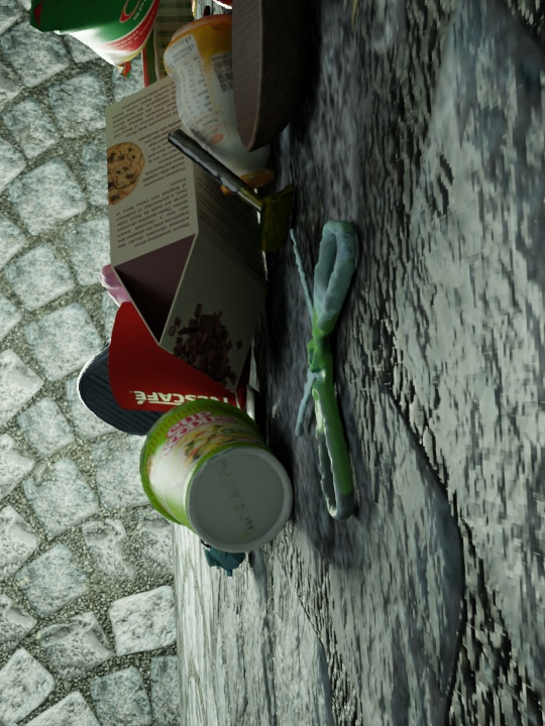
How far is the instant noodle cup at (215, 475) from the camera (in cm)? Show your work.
Endpoints: (217, 401), (218, 549)
Real span ≈ 10.2 cm
Span in pixels = sqrt((218 - 217)^2 + (549 - 401)^2) = 148 px
Focal length ≈ 930 px
Distance = focal length * real span / span in pixels = 930 * 10.2 / 148 = 64.1 cm
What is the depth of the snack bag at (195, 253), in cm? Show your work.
Endpoints: (106, 114), (248, 359)
Real span ≈ 20.0 cm
Span in pixels = sqrt((248 - 106)^2 + (359 - 114)^2) = 283 px
Distance = focal length * real span / span in pixels = 930 * 20.0 / 283 = 65.7 cm
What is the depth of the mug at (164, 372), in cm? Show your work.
Endpoints: (121, 304), (243, 406)
Real span ≈ 12.7 cm
Span in pixels = sqrt((243 - 121)^2 + (406 - 304)^2) = 159 px
Distance = focal length * real span / span in pixels = 930 * 12.7 / 159 = 74.3 cm
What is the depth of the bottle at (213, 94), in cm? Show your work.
Endpoints: (204, 15), (253, 188)
Real span ≈ 11.6 cm
Span in pixels = sqrt((253 - 204)^2 + (188 - 15)^2) = 180 px
Distance = focal length * real span / span in pixels = 930 * 11.6 / 180 = 59.9 cm
